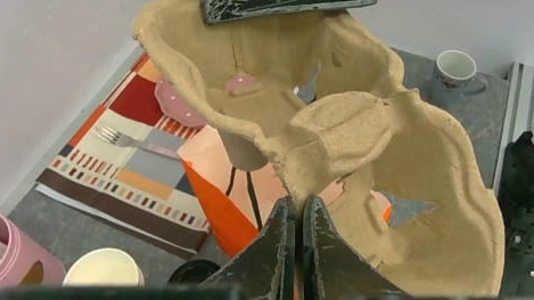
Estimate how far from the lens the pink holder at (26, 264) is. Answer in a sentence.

The z-distance from the camera to the pink holder at (26, 264) is 544 millimetres.

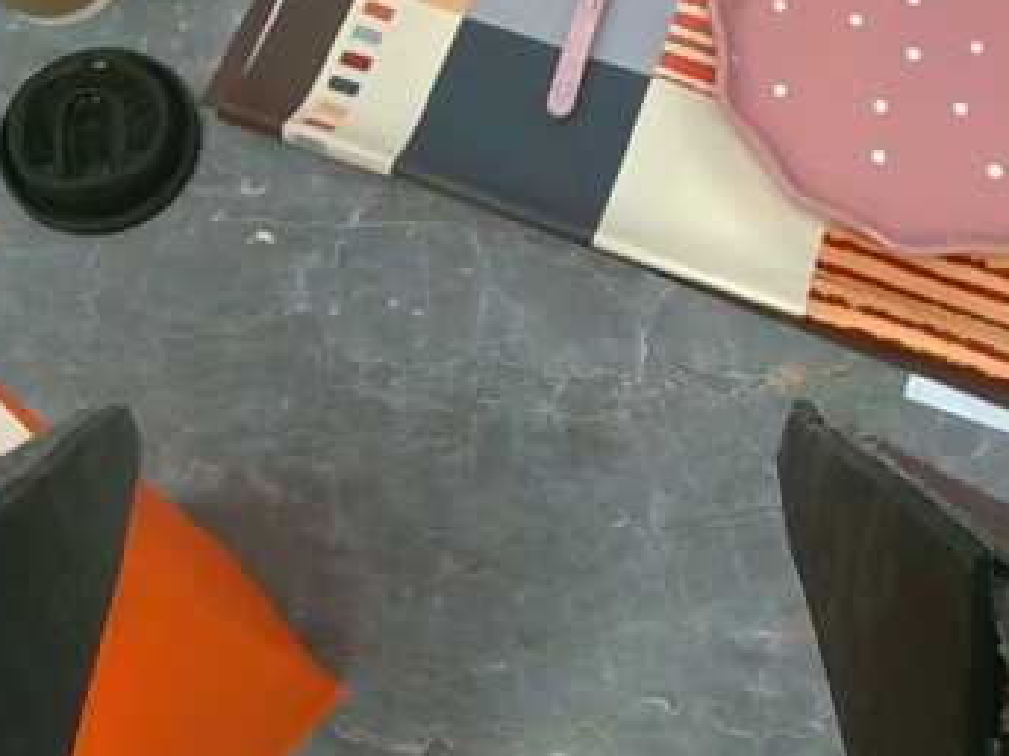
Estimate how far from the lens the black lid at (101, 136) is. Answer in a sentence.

The z-distance from the camera to the black lid at (101, 136) is 501 millimetres.

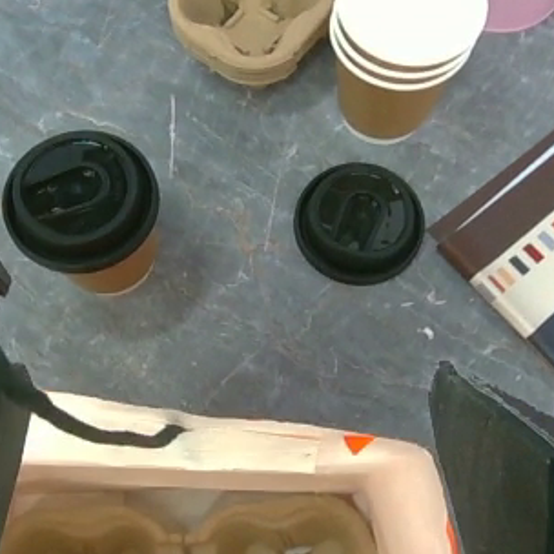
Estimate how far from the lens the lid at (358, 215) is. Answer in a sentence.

The z-distance from the camera to the lid at (358, 215) is 483 millimetres.

